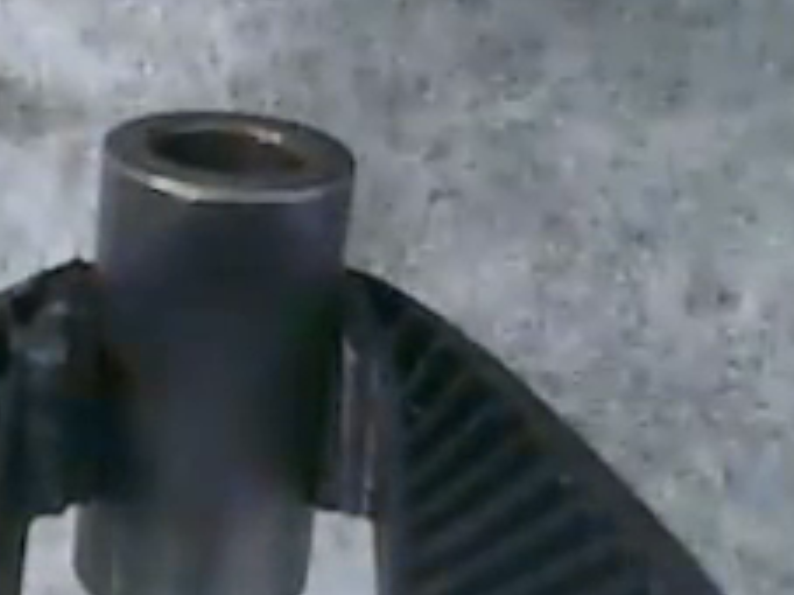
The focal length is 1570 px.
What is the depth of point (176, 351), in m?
0.118
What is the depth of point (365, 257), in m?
0.156
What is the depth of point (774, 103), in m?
0.153
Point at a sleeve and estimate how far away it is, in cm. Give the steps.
Pixel: (222, 218)
Endpoints: (120, 372), (344, 372)
Apparent size = 344 - 120 = 224 px
True size ≈ 1.8 cm
Distance = focal length · true size / apparent size = 1570 · 1.8 / 224 = 12.6 cm
